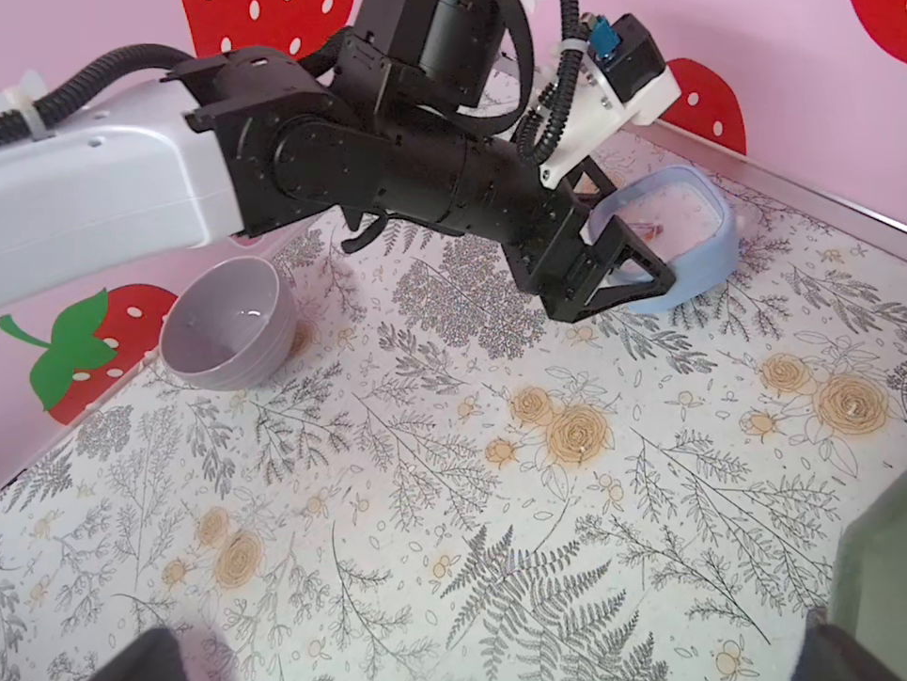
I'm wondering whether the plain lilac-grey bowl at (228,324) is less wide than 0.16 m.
Yep.
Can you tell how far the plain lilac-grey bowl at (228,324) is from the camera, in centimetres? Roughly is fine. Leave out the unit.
57
